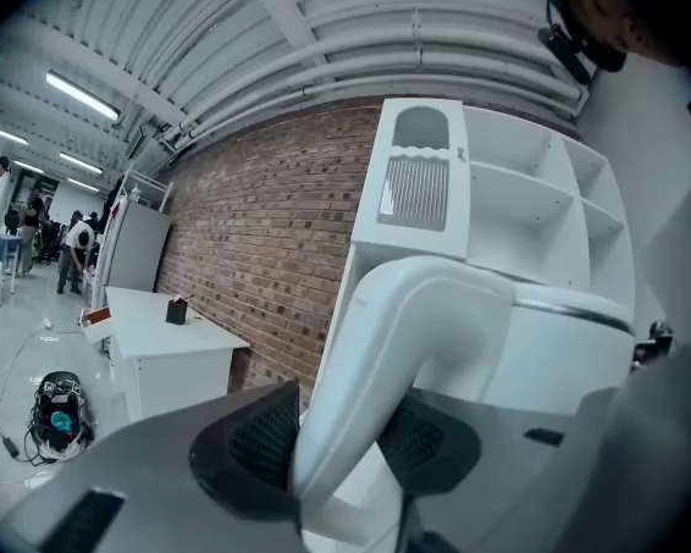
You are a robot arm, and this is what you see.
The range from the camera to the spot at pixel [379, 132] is 23 in.
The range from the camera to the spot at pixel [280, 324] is 37 in.
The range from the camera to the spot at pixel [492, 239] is 25 in.
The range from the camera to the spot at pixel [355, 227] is 21 in.
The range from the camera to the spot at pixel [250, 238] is 44 in.
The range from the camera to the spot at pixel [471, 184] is 22 in.
